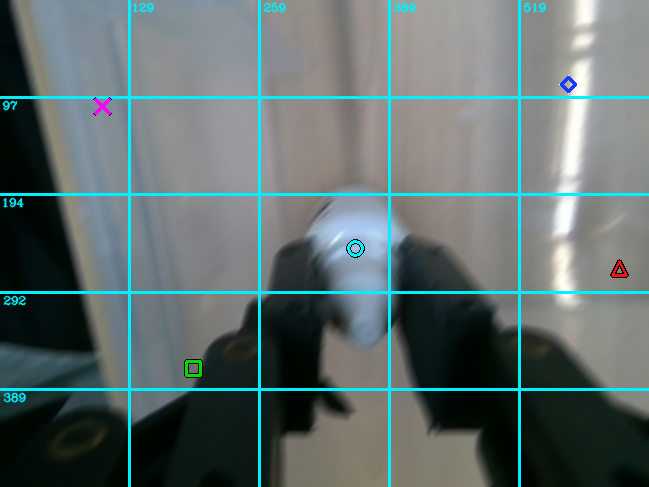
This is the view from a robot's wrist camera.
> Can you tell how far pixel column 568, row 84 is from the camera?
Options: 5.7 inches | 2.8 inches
5.7 inches
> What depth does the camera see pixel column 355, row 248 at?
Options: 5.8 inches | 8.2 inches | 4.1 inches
4.1 inches
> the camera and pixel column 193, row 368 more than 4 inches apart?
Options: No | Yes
Yes
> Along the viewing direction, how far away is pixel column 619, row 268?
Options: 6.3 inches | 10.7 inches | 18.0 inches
6.3 inches
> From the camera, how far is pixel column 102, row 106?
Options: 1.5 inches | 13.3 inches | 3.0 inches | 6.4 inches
6.4 inches
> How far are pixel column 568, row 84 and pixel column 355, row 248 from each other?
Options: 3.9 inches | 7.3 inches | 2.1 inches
3.9 inches
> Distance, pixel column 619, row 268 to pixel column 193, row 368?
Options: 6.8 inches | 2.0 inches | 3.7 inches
6.8 inches
